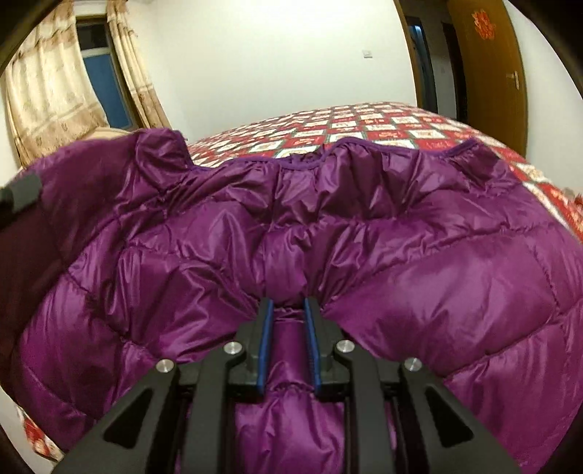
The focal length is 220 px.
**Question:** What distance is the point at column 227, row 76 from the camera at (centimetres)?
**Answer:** 160.0 centimetres.

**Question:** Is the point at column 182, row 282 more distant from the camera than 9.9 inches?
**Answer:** No.

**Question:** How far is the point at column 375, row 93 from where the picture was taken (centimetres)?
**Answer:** 156.6 centimetres.

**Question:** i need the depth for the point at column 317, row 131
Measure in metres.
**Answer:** 0.518 metres.

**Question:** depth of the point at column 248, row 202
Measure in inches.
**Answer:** 6.1 inches.

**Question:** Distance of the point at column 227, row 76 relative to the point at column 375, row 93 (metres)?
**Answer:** 1.399 metres.

